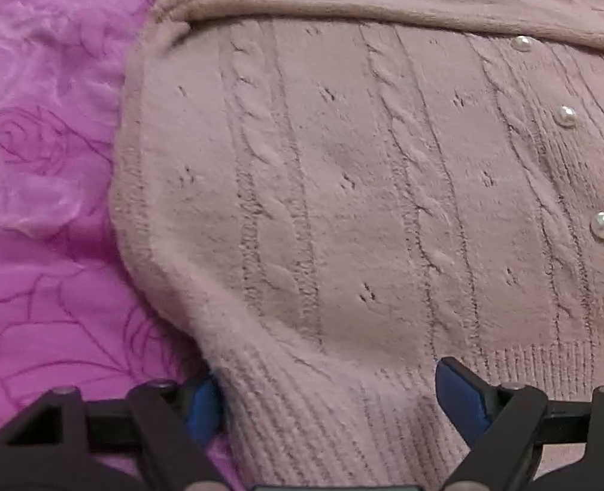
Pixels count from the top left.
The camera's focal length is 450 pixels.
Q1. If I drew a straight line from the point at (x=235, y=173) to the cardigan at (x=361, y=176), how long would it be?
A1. 2.2in

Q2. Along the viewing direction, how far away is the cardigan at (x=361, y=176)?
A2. 7.8in

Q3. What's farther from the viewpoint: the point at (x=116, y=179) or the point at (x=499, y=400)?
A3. the point at (x=116, y=179)

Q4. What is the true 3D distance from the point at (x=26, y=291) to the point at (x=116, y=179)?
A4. 2.2in

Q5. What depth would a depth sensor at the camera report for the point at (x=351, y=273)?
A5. 6.9in

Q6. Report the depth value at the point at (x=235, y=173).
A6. 7.0in

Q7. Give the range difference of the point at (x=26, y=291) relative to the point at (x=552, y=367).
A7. -1.3in

